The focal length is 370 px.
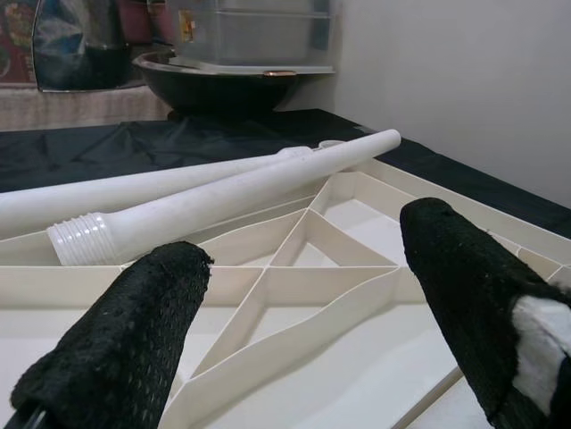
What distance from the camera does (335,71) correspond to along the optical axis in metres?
0.73

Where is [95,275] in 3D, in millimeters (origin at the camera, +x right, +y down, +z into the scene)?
(-121, 32, 221)

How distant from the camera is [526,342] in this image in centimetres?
6.0

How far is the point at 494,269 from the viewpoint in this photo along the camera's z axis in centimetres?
6.9

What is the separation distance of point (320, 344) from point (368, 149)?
0.28m

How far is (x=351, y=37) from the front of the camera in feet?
2.25

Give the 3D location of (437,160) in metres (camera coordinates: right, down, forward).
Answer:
(0.234, -0.101, 0.558)

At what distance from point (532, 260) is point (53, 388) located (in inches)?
13.08

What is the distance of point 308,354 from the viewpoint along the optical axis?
21.2 centimetres

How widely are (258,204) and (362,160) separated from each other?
16.6 centimetres

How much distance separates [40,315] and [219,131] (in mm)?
433

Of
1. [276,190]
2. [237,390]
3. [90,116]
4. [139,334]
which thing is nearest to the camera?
[139,334]

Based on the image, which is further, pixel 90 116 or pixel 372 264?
pixel 90 116

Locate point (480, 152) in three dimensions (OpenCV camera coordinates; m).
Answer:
(0.290, -0.110, 0.535)

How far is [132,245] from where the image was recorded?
0.25 meters

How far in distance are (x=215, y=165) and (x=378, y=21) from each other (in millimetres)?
476

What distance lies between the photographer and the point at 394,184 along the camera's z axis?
430mm

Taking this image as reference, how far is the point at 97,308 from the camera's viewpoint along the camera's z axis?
0.07 m

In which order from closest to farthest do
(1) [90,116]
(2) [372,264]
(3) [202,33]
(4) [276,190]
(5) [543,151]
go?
(2) [372,264]
(4) [276,190]
(5) [543,151]
(3) [202,33]
(1) [90,116]

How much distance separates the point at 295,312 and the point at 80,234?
0.15 m

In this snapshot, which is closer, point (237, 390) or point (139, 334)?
point (139, 334)

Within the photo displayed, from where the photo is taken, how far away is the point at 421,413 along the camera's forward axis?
0.605ft

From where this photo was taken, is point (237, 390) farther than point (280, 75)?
No
